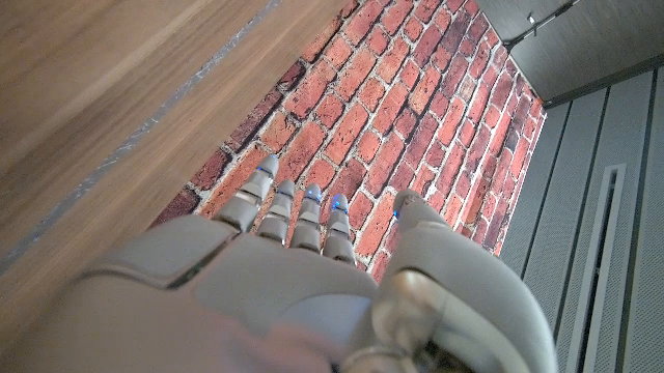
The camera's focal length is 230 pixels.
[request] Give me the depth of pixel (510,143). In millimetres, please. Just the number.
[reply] 888
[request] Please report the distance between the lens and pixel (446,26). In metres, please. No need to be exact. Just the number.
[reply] 0.84
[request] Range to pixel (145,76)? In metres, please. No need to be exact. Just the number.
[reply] 0.19
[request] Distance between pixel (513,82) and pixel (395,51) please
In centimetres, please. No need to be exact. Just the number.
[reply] 58
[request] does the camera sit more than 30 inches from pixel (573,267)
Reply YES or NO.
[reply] YES
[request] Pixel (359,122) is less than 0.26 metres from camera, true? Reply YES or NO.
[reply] NO
